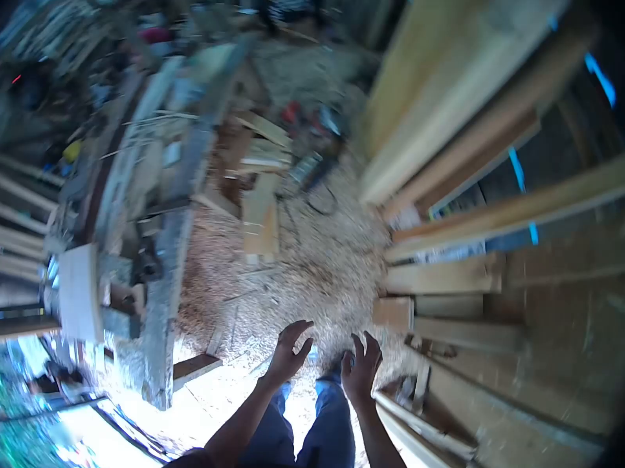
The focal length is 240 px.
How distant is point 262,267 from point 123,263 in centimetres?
75.9

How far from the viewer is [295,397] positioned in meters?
1.134

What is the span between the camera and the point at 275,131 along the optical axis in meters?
1.413

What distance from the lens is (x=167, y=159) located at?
35.95 inches

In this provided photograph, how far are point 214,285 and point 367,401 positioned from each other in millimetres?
1077

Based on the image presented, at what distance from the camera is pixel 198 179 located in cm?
87.5

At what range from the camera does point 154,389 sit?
682mm

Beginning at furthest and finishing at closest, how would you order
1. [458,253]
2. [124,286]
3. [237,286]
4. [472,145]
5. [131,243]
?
1. [237,286]
2. [458,253]
3. [131,243]
4. [124,286]
5. [472,145]

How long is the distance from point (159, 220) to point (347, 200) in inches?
36.69

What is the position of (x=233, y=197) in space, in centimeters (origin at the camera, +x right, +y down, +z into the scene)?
(-45.1, -21.4, 132.7)

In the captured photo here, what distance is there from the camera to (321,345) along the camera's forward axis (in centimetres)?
118.8

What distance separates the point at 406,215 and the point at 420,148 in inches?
21.54

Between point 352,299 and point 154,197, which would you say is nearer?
point 154,197

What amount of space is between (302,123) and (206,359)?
1509 mm

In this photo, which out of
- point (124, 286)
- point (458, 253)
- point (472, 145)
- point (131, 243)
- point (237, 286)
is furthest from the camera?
point (237, 286)

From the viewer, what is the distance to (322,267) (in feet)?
4.102

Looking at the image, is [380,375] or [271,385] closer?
[271,385]

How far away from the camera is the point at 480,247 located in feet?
3.655

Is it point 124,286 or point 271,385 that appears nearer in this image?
point 271,385

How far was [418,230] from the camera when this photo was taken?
1180mm

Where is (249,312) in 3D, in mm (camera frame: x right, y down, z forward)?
(-352, 443, 1281)

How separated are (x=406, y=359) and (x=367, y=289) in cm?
45.4

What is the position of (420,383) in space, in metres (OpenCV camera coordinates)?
(0.501, 0.666, 0.864)
